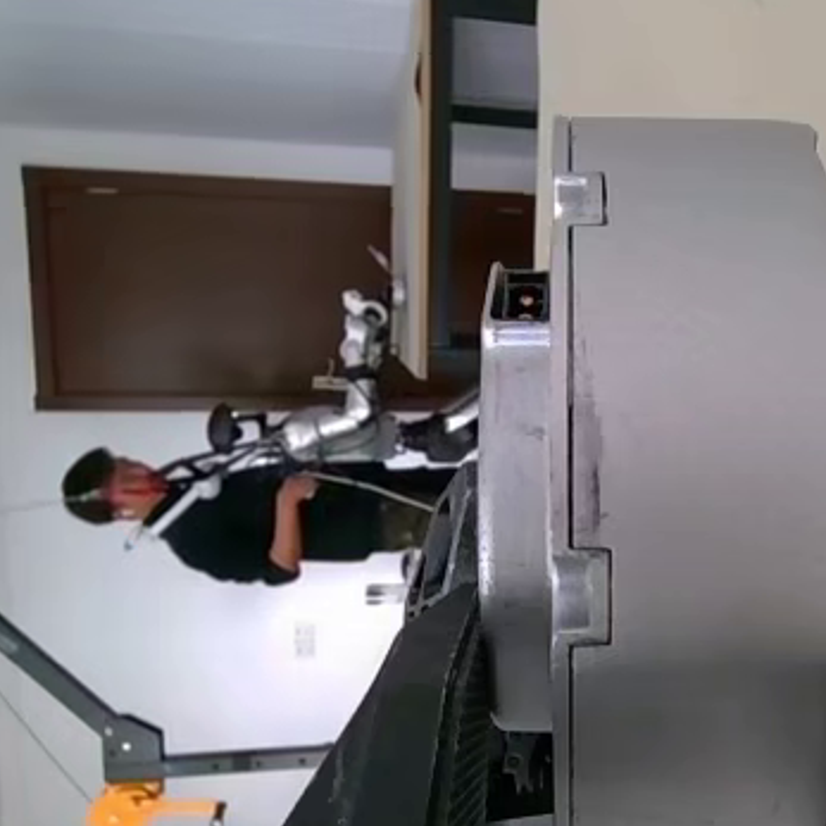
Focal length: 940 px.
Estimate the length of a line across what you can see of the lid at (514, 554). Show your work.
True span ≈ 4.8 cm
Endpoints: (512, 270), (516, 731)
Apparent span = sqrt((516 - 512)^2 + (731 - 270)^2) = 461 px
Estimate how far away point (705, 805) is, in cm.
8.0
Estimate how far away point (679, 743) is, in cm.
7.7
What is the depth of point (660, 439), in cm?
7.4
